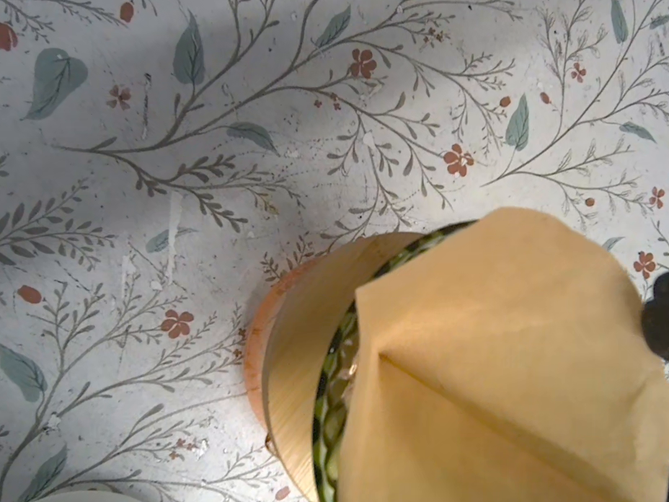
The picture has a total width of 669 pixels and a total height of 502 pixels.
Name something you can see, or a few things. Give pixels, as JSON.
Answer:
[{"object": "brown paper coffee filter", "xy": [497, 414]}]

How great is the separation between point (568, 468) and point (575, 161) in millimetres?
242

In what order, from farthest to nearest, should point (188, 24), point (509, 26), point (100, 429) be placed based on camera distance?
1. point (509, 26)
2. point (188, 24)
3. point (100, 429)

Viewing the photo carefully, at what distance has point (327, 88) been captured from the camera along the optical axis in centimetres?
27.1

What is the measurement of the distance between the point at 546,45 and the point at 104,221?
0.279 m

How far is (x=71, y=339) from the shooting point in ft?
0.752

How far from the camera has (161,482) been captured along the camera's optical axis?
0.236 metres

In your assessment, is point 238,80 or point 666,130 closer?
point 238,80

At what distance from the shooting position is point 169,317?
0.242 meters

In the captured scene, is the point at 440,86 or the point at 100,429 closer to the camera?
the point at 100,429

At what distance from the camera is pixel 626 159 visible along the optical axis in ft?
1.090

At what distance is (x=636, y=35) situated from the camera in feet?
1.112

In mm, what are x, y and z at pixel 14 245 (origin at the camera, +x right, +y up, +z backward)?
(-140, 1, -225)

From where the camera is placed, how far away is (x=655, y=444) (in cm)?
12.2

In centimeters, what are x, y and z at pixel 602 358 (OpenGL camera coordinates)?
(7.1, -2.7, -12.2)

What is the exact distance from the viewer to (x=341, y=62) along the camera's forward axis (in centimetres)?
27.4

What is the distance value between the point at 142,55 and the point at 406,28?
0.142m

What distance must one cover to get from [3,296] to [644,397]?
9.82 inches
